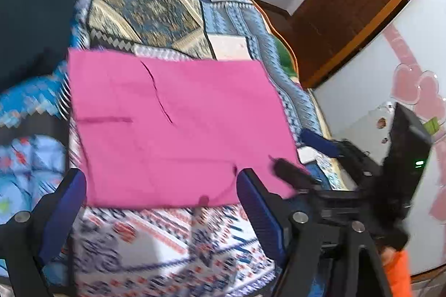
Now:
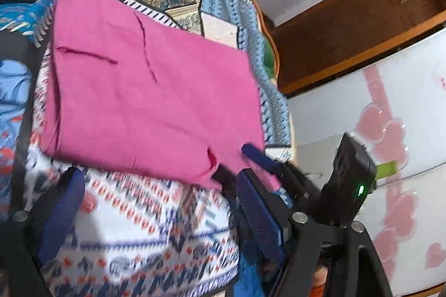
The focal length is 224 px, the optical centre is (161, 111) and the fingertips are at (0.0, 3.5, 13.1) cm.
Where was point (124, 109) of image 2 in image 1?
[145, 156]
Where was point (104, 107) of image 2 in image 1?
[127, 160]
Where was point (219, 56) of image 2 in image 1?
[233, 74]
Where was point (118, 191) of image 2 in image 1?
[150, 223]
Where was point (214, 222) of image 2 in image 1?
[242, 235]
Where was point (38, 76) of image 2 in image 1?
[69, 143]
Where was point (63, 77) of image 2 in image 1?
[88, 145]
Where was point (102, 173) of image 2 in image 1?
[133, 212]
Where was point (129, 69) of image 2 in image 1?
[145, 119]
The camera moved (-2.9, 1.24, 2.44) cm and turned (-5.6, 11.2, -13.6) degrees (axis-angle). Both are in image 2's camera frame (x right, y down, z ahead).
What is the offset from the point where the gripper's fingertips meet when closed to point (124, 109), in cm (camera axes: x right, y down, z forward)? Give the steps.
In image 1: (145, 156)
Lens distortion: small
Without the rotation = (145, 156) rotated by (5.6, -11.2, 13.6) degrees = (93, 125)
Parallax in x = 93 - 124 = -31 px
Pixels from centre = 93 - 161 = -68 px
Depth = (focal length × move right - pixels from centre × move ahead) / parallax = (224 × (-2.9) - (-68) × 2.44) / (-31) = (-649.6 - (-165.92)) / (-31) = -483.68 / (-31) = 15.6 cm
Right of the camera = (x - centre x) × depth / focal length = (124 - 161) × 15.6 / 224 = -2.6 cm
Down from the camera = (y - centre y) × depth / focal length = (109 - 111) × 15.6 / 224 = -0.1 cm
Offset = (right, down, depth) - fingertips = (-2.6, -0.1, 15.6) - (0.0, 3.5, 13.1) = (-2.6, -3.6, 2.5) cm
Between the fingers? no
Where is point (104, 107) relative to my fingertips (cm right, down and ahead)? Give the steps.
In image 1: (127, 160)
Lens distortion: small
Without the rotation = (127, 160) rotated by (5.6, -11.2, 13.6) degrees = (73, 125)
Parallax in x = 73 - 104 = -31 px
Pixels from centre = 73 - 161 = -88 px
Depth = (focal length × move right - pixels from centre × move ahead) / parallax = (224 × (-2.9) - (-88) × 2.44) / (-31) = (-649.6 - (-214.72)) / (-31) = -434.88 / (-31) = 14.0 cm
Right of the camera = (x - centre x) × depth / focal length = (104 - 161) × 14.0 / 224 = -3.6 cm
Down from the camera = (y - centre y) × depth / focal length = (107 - 111) × 14.0 / 224 = -0.2 cm
Offset = (right, down, depth) - fingertips = (-3.6, -0.2, 14.0) - (0.0, 3.5, 13.1) = (-3.6, -3.7, 0.9) cm
Between the fingers? no
